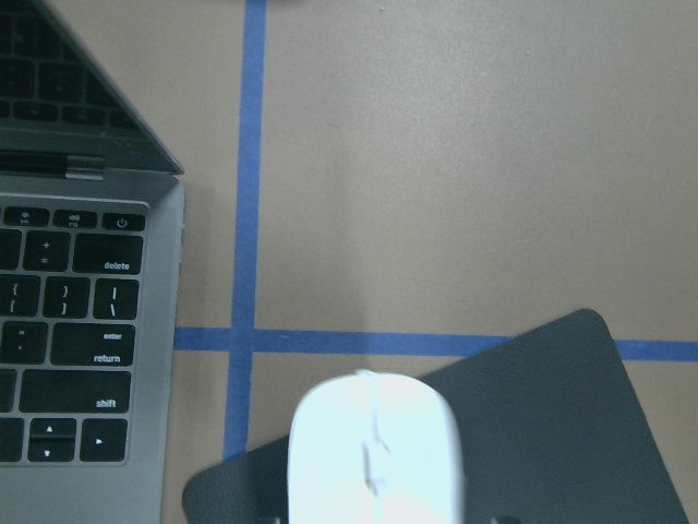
Question: How far does the camera sit from the spot at [591, 158]?
Answer: 10.0 inches.

Question: i need the depth for the spot at [74, 502]
Answer: 7.8 inches.

Question: Report the depth value at the spot at [23, 284].
Answer: 8.0 inches.

Question: Estimate depth: the spot at [422, 180].
Answer: 9.5 inches.

Question: Need depth of the spot at [3, 397] from the camera.
Answer: 7.8 inches.

